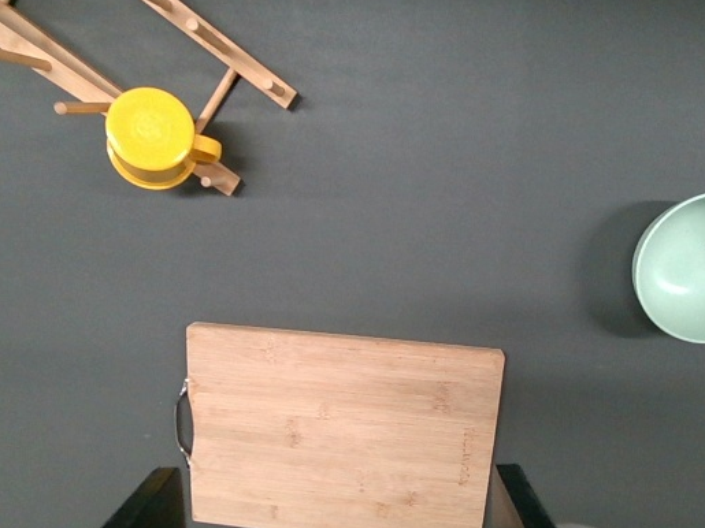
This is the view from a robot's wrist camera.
Along the gripper's forward direction, how far do the fingertips have left to the yellow cup @ x=152, y=137 in inches? Reply in plain English. The yellow cup @ x=152, y=137: 10.8 inches.
The cutting board @ x=342, y=434: nearer than 30 inches to the end effector's fingertips? Return a boolean. True
Would you say the yellow cup @ x=152, y=137 is left or right of the gripper? Reply in plain English. Left, judging by the image.
